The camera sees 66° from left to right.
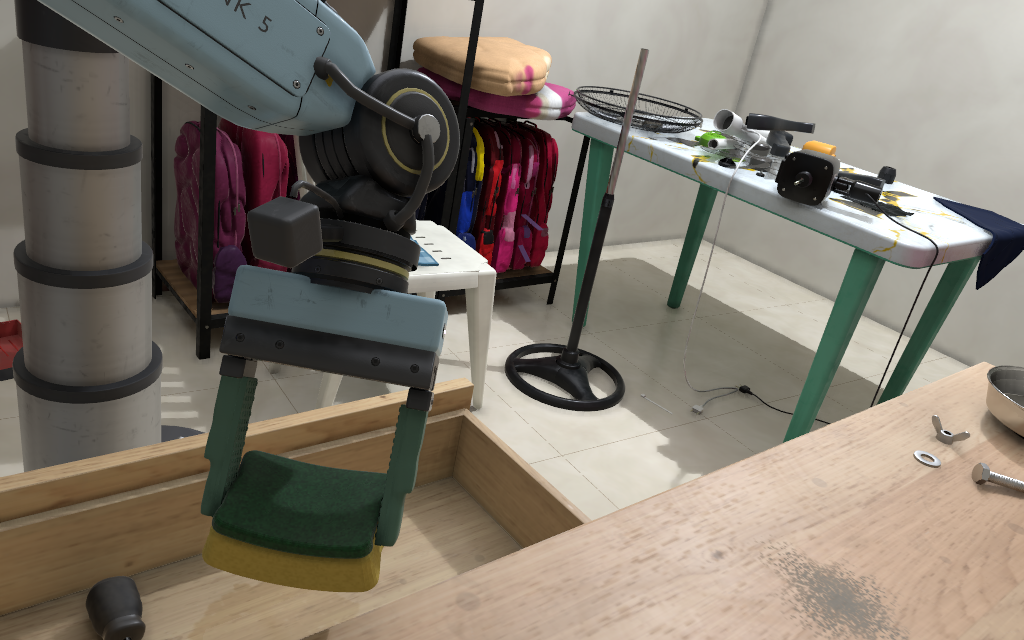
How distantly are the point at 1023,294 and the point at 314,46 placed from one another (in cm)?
338.7

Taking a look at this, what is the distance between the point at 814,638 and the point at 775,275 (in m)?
3.57

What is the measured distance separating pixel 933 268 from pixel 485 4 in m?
2.13

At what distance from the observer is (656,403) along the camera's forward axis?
246.1 centimetres

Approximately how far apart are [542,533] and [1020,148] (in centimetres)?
308.6

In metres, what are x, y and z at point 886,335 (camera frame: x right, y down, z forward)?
(1.612, 0.067, 3.393)

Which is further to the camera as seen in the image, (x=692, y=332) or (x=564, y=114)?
(x=692, y=332)

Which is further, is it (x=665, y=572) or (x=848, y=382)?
(x=848, y=382)

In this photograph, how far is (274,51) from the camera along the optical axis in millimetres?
373

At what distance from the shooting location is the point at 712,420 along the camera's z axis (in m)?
2.43

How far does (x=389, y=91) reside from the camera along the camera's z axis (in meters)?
0.41

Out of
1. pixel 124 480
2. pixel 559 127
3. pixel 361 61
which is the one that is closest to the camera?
pixel 361 61

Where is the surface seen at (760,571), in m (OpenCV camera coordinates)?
(0.172, 0.174, 0.545)

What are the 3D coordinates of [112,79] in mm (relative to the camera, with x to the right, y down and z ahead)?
(-414, -249, 817)

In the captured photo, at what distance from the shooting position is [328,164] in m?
0.43

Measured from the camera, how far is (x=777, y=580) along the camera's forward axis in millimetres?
540

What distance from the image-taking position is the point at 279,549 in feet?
1.32

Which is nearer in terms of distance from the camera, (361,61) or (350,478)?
(361,61)

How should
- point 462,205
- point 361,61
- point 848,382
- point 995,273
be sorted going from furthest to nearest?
point 848,382 > point 462,205 > point 995,273 > point 361,61

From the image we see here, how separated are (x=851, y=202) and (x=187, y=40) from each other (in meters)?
2.08

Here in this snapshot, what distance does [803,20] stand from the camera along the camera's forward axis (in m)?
3.60

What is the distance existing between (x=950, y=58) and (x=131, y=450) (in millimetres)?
3453

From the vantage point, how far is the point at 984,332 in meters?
3.18
